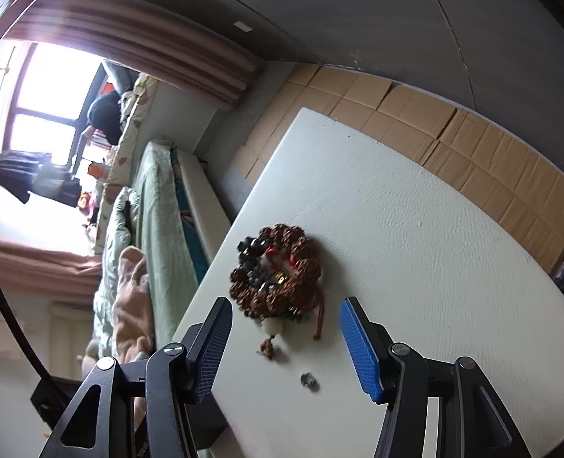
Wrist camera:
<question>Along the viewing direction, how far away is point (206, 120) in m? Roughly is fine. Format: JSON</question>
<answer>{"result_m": 1.54}</answer>
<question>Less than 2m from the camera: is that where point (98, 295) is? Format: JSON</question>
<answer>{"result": true}</answer>
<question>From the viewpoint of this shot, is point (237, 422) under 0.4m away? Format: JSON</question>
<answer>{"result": true}</answer>
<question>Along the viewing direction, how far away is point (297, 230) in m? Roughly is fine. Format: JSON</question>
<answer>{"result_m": 0.20}</answer>
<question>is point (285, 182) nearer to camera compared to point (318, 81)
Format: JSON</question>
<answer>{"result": true}</answer>
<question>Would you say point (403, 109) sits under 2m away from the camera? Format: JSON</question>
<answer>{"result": true}</answer>
